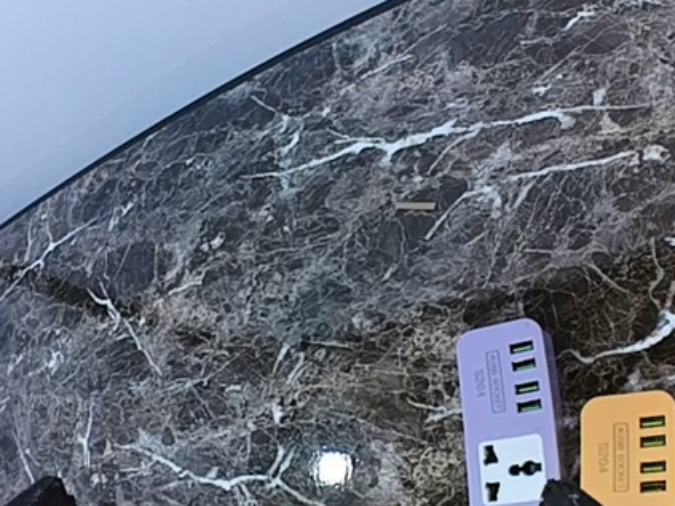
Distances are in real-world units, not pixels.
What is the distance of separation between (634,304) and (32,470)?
23.57 inches

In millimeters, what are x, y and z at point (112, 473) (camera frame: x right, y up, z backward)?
(-203, -203, -444)

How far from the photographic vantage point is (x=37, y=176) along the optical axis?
690 mm

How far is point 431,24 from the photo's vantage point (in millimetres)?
419

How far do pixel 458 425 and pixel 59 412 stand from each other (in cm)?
42.6

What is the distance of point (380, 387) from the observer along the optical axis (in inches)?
13.45

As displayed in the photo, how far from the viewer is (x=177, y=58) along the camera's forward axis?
53.0 centimetres

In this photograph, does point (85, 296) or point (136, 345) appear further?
point (85, 296)

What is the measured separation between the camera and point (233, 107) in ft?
1.698

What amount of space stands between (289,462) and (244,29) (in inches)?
15.58

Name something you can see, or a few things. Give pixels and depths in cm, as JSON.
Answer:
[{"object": "purple power strip", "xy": [508, 463], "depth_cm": 25.7}, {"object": "orange power strip", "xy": [632, 455], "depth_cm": 22.4}]

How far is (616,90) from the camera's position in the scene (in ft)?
1.044

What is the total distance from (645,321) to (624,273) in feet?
0.100

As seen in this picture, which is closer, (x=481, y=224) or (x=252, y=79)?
(x=481, y=224)

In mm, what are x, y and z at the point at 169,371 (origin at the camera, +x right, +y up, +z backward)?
(-142, -102, -446)

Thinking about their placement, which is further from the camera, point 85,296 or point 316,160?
point 85,296

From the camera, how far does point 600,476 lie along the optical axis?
9.02 inches

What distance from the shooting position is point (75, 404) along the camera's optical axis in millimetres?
504
